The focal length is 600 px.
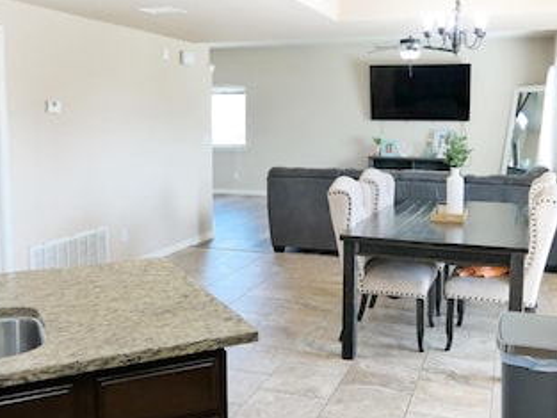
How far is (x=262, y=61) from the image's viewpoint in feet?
32.3

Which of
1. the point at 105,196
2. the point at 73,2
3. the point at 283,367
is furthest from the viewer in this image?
the point at 105,196

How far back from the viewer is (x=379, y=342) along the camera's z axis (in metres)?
3.92

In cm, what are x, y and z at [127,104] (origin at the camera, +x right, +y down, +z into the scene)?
(-140, -98, 560)

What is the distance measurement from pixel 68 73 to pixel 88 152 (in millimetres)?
670

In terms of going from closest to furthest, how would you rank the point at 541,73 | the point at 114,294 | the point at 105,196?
1. the point at 114,294
2. the point at 105,196
3. the point at 541,73

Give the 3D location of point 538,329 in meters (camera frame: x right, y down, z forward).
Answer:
(1.00, 0.46, 2.31)

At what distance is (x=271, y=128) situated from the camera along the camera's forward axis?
995cm

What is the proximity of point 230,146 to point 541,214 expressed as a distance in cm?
753

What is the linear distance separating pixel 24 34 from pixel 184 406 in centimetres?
364

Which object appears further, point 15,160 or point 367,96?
point 367,96

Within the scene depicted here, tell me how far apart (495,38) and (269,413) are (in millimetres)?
6939

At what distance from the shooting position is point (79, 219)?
16.7ft

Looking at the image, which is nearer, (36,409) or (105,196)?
(36,409)

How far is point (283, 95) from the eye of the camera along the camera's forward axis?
9.76m

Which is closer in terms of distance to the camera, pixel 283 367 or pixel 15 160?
pixel 283 367

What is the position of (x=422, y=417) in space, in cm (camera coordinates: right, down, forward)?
(70, 101, 296)

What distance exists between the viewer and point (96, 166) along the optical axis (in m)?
5.26

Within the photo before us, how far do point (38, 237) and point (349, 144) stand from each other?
576 centimetres

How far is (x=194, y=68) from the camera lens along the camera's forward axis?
673 centimetres

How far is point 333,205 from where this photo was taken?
3.93m

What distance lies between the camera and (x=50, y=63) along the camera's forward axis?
4647 mm

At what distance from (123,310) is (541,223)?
245 cm
